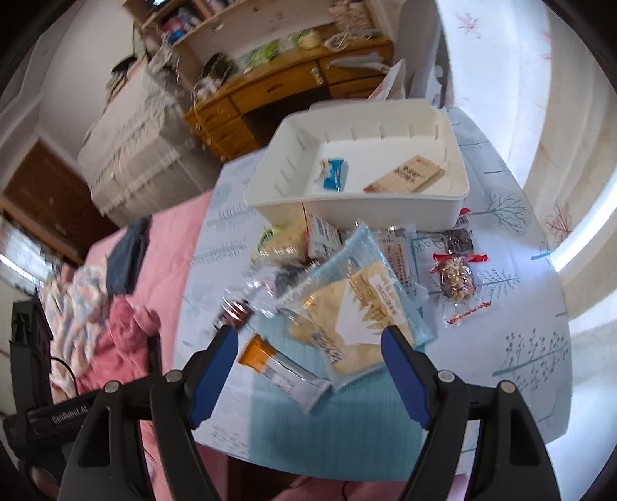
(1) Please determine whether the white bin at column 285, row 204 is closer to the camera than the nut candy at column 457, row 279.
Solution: no
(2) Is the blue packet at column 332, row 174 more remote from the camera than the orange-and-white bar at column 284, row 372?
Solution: yes
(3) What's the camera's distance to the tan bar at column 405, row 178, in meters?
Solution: 0.337 m
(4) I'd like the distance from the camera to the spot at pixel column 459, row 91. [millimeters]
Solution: 339 mm
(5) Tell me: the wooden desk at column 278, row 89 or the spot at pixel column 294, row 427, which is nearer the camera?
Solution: the spot at pixel column 294, row 427
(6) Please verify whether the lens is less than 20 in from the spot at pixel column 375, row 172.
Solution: yes
